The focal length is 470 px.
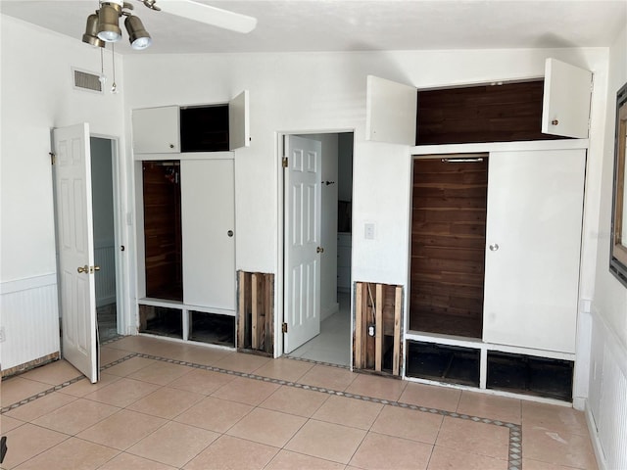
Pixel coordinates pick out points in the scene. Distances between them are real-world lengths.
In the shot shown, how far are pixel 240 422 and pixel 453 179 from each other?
2.86m

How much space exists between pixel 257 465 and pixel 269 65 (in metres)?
3.19

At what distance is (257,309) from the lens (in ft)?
14.5

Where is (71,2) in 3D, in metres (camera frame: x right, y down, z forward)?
(-1.63, -1.56, 3.14)

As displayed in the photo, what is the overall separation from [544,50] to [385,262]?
6.46 ft

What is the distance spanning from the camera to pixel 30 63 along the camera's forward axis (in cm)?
382

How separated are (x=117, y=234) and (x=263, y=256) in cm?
169

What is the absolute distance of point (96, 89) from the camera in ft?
14.6

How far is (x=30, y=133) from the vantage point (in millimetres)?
3863

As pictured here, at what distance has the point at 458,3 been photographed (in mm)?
2734

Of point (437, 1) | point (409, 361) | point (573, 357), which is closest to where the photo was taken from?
point (437, 1)

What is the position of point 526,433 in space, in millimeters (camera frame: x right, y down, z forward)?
(1392, 1296, 3057)

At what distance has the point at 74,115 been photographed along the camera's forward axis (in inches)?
167

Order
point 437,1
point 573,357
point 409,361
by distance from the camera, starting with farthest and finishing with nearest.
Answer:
1. point 409,361
2. point 573,357
3. point 437,1

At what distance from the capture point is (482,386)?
12.0ft

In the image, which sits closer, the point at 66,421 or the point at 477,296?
the point at 66,421

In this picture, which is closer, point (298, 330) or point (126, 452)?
point (126, 452)

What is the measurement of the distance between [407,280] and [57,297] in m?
3.06

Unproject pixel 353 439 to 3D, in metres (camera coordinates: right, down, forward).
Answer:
(0.25, 1.30, 2.97)

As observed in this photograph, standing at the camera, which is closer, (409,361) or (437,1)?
(437,1)

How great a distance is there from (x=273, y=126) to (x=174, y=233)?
209 cm

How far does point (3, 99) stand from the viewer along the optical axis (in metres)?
3.64

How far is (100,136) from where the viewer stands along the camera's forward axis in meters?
4.58
